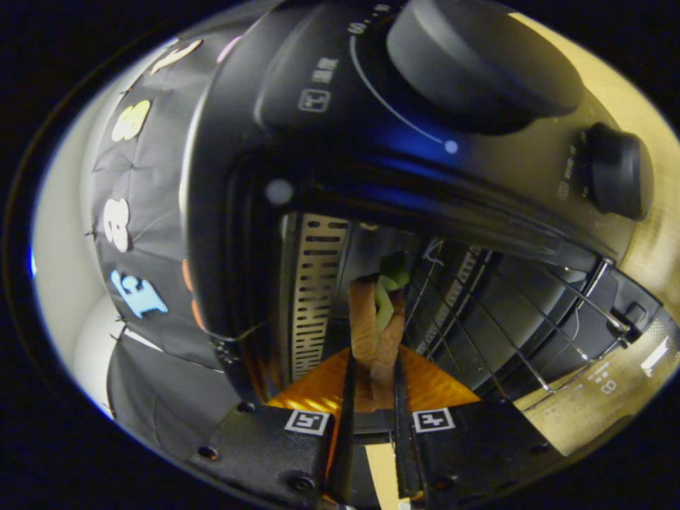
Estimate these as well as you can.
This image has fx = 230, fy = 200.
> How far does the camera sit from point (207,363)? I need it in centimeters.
69.3
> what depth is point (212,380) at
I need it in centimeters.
68.7
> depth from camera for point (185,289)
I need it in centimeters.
65.1
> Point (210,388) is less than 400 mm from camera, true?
Nope
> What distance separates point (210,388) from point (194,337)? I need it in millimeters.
279
